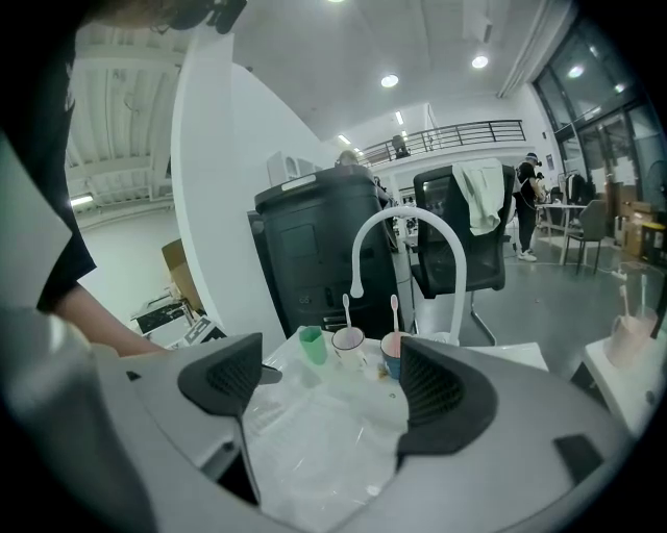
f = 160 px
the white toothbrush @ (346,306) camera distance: 39.0 centimeters
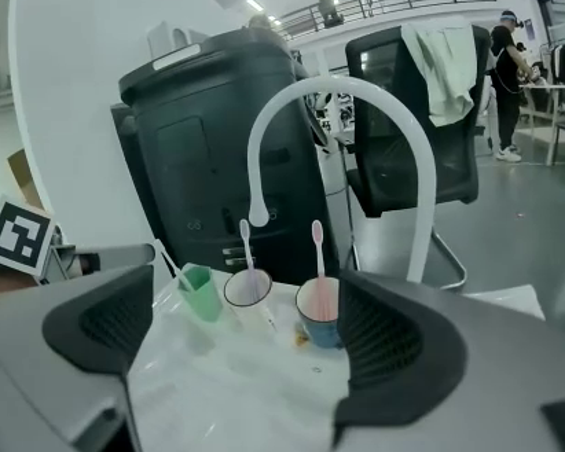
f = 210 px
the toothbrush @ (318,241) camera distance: 30.9 centimeters
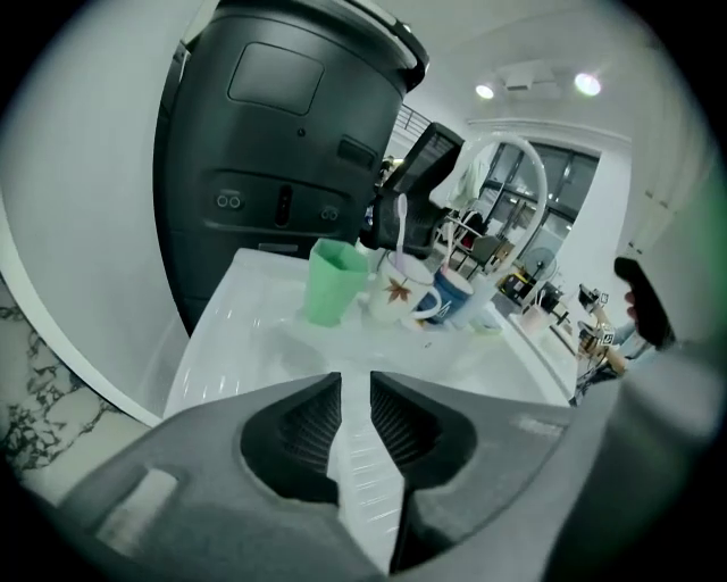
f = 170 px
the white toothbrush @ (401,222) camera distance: 24.1 centimeters
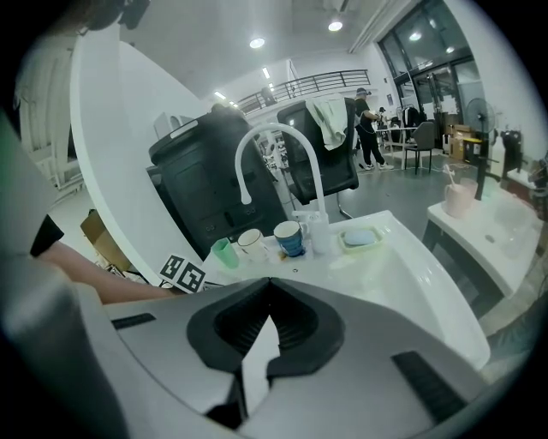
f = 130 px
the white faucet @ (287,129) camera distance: 23.6 centimeters
